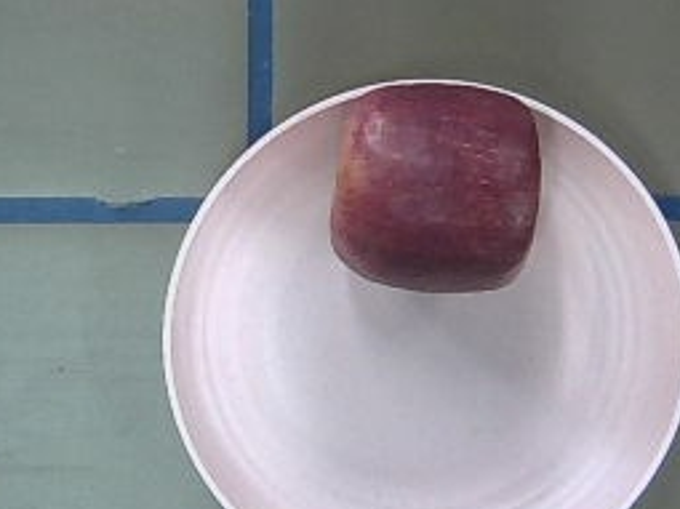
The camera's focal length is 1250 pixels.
dist the plate @ (420, 446) to the apple @ (438, 185)?
=> around 13.2 cm
Could you tell me the width of the apple @ (438, 185)?
=> around 6.5 cm
Which has the larger distance to the camera, the apple @ (438, 185) or the plate @ (420, 446)?
=> the plate
